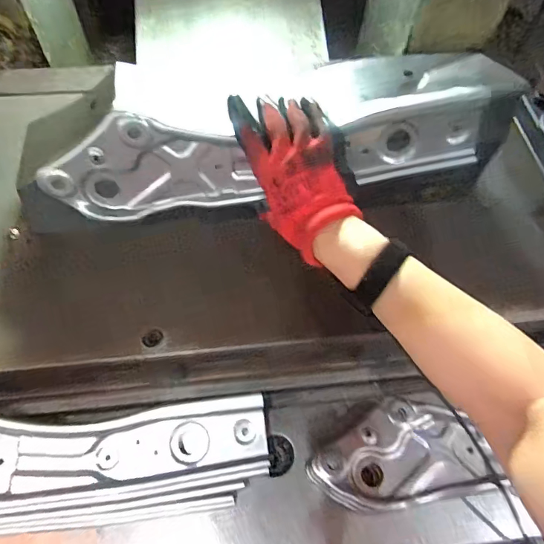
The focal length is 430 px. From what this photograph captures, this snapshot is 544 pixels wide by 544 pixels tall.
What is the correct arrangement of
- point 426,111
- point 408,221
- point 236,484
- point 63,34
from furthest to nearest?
point 63,34
point 408,221
point 236,484
point 426,111

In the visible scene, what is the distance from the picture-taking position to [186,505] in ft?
1.568

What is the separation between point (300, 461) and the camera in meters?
0.509

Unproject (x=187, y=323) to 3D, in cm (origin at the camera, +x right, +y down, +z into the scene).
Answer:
(-10.1, 6.2, 52.0)

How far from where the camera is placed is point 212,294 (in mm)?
527

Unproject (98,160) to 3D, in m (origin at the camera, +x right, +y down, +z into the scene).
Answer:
(-0.168, -0.108, 0.421)

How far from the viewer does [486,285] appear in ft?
1.870

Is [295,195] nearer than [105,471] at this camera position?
Yes

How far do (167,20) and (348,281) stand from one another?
992mm

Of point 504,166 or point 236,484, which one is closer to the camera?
point 236,484

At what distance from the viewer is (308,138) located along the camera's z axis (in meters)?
0.390

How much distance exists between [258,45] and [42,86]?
0.516 m

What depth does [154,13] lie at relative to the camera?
42.13 inches

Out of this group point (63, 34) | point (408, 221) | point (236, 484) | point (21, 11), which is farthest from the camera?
point (63, 34)

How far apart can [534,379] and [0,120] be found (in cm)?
71.7

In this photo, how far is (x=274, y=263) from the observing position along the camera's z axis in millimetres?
522

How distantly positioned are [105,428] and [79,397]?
96 mm

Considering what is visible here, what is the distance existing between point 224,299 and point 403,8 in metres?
0.700

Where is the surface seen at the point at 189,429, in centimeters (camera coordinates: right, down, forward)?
(-8.9, 17.0, 46.8)

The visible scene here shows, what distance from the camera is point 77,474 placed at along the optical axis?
0.442m

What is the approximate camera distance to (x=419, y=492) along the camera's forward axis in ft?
1.539

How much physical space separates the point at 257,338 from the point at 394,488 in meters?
0.221

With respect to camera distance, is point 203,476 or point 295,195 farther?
point 203,476
